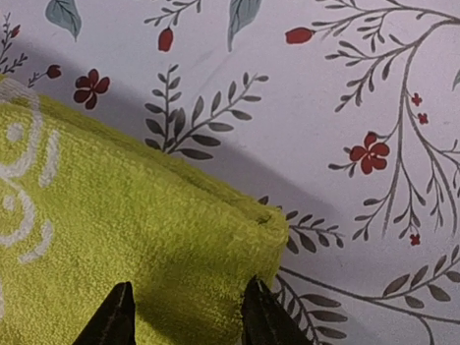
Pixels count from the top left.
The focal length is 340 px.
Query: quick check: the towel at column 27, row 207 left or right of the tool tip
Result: left
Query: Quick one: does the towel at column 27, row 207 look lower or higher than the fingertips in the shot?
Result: higher
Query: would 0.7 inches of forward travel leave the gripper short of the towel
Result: yes
